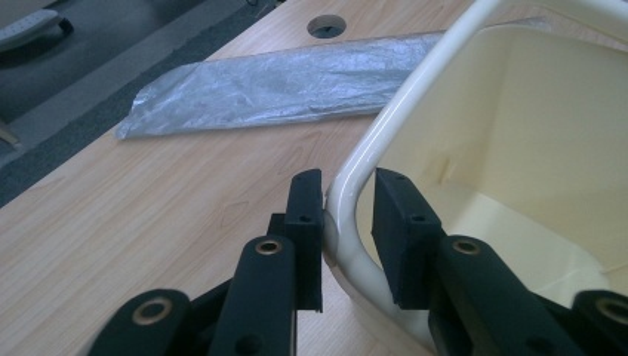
For this photo, is the spot at (408, 199) or the spot at (74, 135) closer to the camera?
Answer:
the spot at (408, 199)
Given the spot at (339, 83) and the spot at (40, 155), return the one farther from the camera.
Answer:
the spot at (40, 155)
Depth comparison between the spot at (239, 55) and the spot at (294, 149): which is farther?
Answer:
the spot at (239, 55)
How far back from the lens is the spot at (224, 189)? Round it.
Answer:
approximately 30 cm
I'd like to know the distance between the spot at (294, 149) and the spot at (339, 83). Round it.
Answer:
approximately 9 cm
